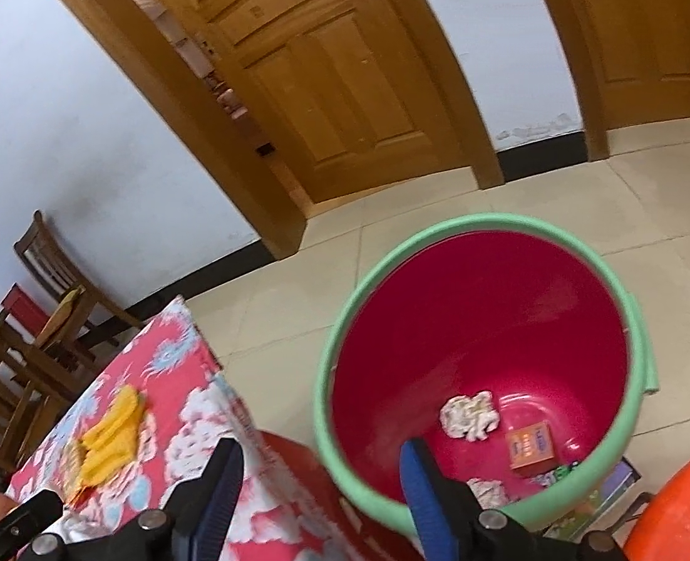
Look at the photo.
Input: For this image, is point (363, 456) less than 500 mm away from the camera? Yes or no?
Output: Yes
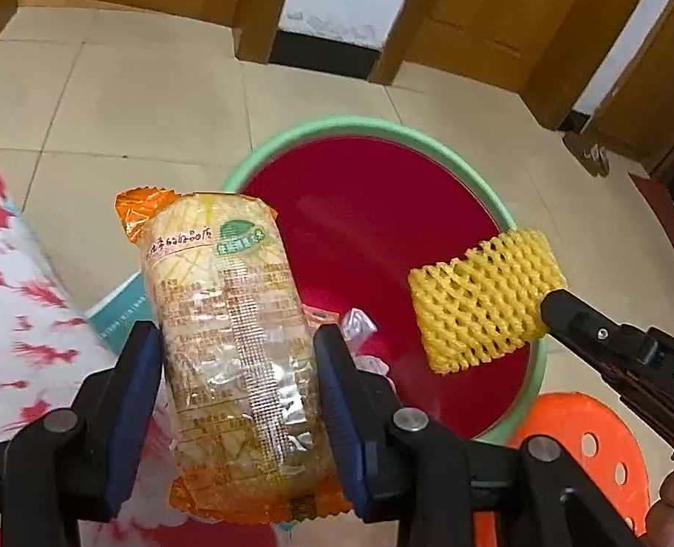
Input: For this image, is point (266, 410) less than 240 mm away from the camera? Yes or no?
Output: Yes
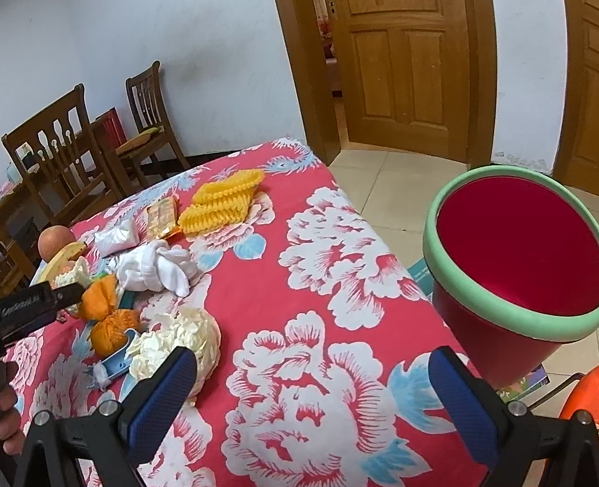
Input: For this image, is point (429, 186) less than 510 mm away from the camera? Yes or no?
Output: No
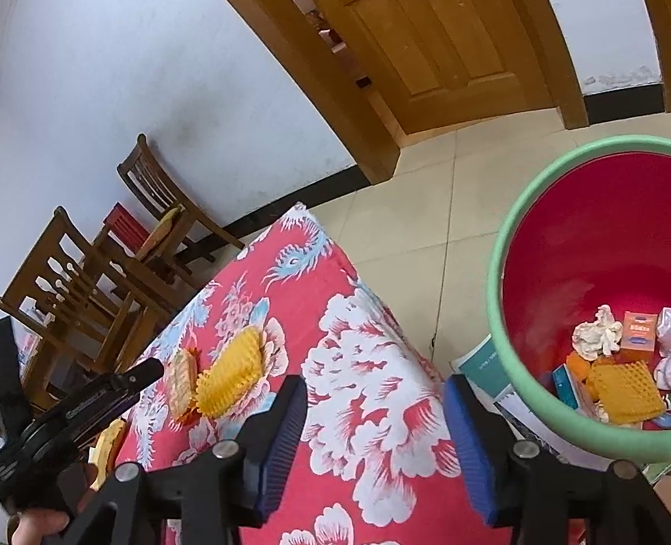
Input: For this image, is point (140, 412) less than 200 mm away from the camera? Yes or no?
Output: No
